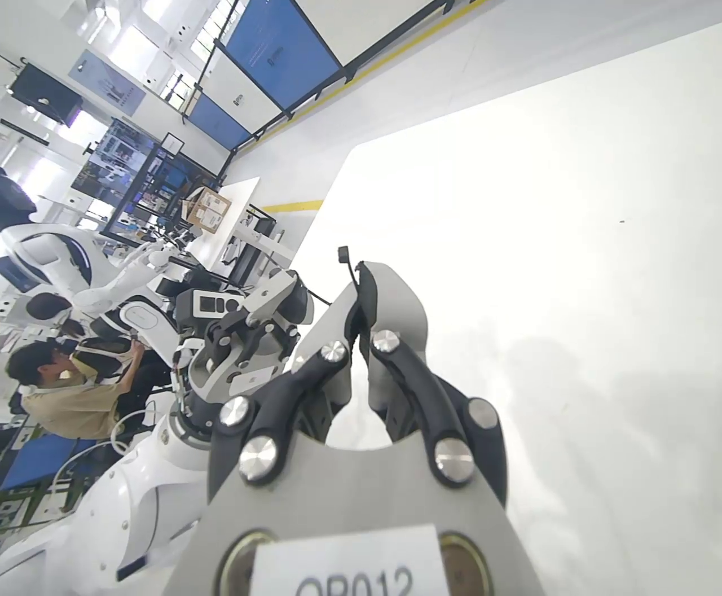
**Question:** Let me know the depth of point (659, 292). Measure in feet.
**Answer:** 0.7 ft.

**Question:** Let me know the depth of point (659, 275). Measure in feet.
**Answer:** 0.7 ft.

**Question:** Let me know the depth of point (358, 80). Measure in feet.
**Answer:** 7.3 ft.

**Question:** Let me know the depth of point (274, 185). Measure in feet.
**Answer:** 9.1 ft.

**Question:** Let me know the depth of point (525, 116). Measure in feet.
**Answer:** 1.2 ft.

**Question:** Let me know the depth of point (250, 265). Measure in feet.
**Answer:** 8.1 ft.

